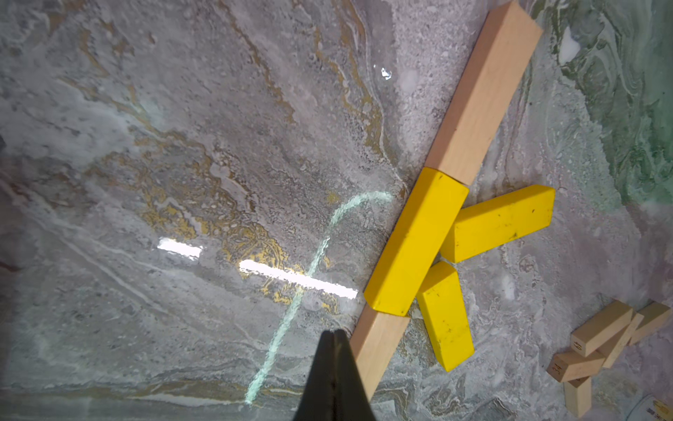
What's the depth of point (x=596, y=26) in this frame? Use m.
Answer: 0.162 m
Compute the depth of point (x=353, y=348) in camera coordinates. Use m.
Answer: 0.165 m
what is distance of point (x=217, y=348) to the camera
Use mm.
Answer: 143 mm
